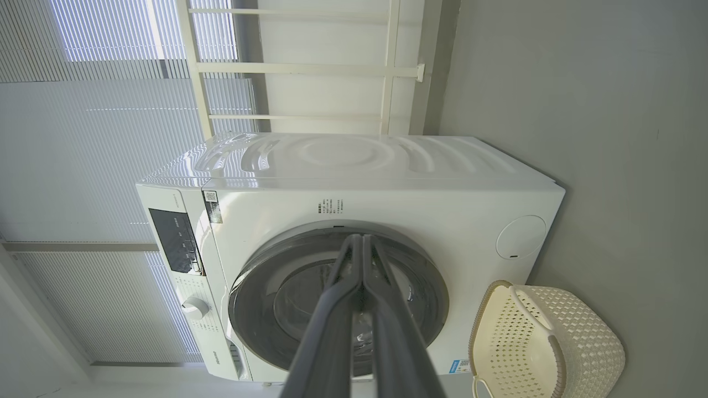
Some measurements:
How far does the camera sit from the point at <337, 30>? -> 98.4 cm
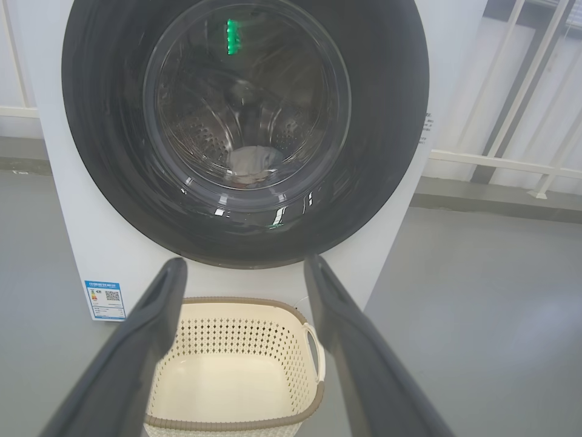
How far does the camera sit from the point at <550, 369>? -> 68.9 cm
